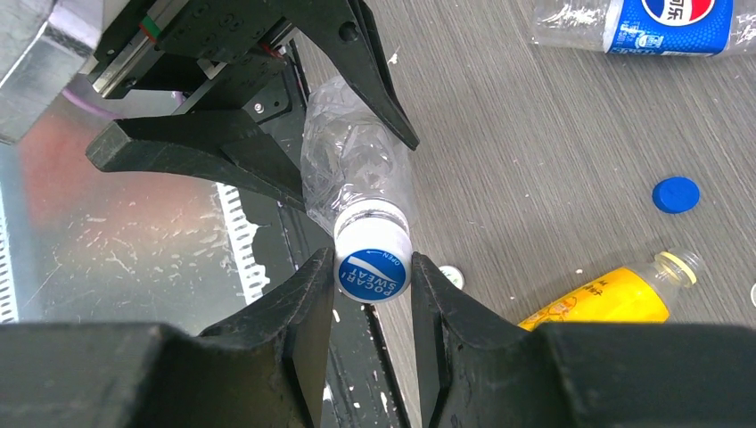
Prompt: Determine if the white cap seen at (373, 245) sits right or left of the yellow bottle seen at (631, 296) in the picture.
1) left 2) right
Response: 1

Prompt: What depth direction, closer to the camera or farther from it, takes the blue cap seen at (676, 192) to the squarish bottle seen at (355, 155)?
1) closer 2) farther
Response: 1

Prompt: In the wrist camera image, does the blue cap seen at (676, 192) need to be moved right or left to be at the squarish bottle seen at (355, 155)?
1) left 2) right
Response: 1

